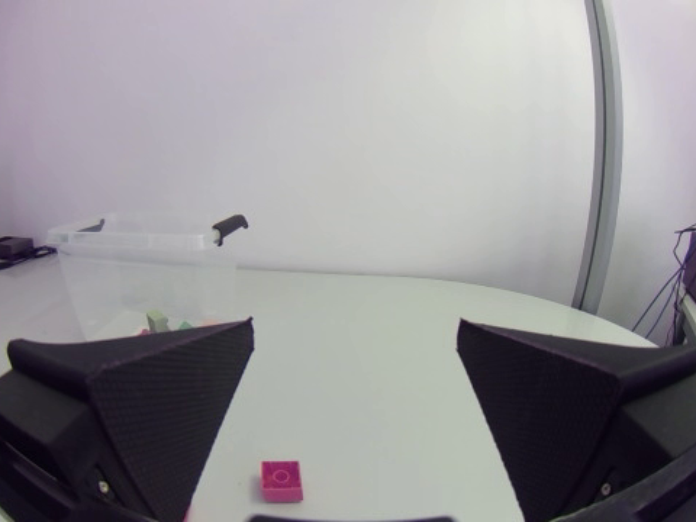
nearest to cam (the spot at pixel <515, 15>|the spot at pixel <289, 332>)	The spot at pixel <289, 332>.
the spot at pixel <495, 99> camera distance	697mm.
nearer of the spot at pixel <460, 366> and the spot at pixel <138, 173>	The spot at pixel <460, 366>.
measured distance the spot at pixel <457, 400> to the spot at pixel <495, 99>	709mm.
